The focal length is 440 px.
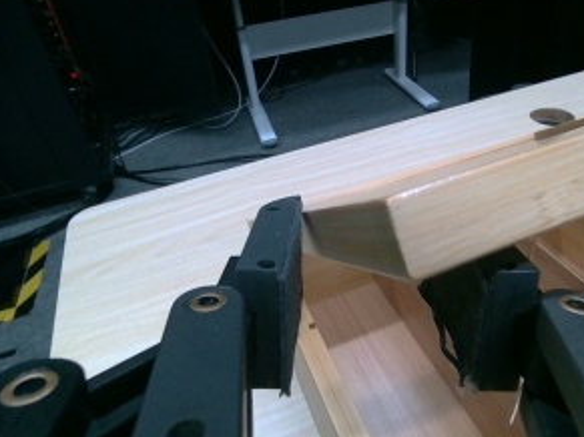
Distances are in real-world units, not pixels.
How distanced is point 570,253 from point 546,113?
0.287m

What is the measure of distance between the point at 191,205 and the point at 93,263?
0.105 meters

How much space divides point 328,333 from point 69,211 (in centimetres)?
155.6

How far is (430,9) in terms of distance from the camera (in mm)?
2522

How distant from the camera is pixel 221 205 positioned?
1.462 ft

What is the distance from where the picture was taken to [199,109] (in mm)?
2039

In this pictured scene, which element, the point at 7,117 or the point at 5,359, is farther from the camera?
the point at 7,117

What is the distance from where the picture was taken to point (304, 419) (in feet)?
0.848

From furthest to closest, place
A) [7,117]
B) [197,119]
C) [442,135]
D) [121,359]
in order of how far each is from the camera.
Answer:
[197,119]
[7,117]
[442,135]
[121,359]

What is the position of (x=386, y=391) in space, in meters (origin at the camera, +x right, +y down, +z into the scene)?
(0.058, 0.105, 0.261)

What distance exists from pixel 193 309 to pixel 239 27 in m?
1.953

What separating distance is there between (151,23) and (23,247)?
1004 mm

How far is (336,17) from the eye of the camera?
1.986 metres

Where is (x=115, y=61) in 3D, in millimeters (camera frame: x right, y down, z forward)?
(-772, -695, 1975)

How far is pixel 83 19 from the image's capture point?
1.881 m

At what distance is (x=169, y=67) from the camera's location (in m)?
1.939

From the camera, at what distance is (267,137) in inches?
71.60

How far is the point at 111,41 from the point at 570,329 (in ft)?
7.120

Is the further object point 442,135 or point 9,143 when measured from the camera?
point 9,143

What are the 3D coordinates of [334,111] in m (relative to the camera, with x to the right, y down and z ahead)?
(0.203, -0.507, 2.041)

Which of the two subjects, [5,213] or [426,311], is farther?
[5,213]

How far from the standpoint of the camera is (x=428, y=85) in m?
2.148

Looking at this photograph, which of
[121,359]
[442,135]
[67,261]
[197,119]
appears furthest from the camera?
[197,119]
